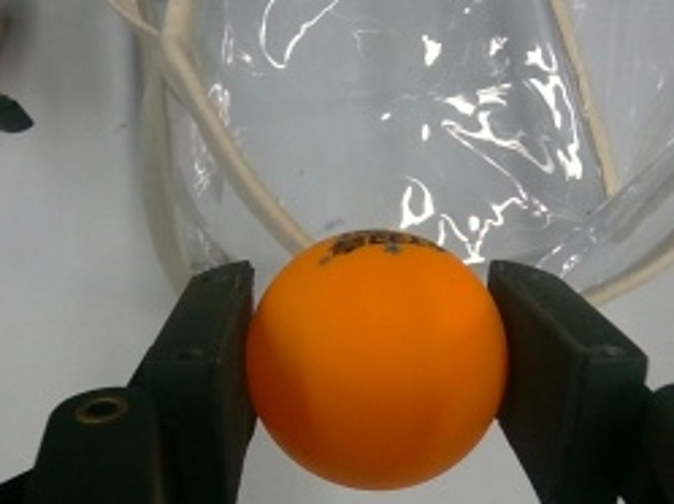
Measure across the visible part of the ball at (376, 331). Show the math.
Real span ≈ 4.2 cm
Opposite edges: (376, 231), (376, 489)
Apparent span = 489 - 231 = 258 px
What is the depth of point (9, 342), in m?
0.332
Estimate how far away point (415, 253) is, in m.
0.096
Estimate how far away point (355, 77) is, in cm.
34.5
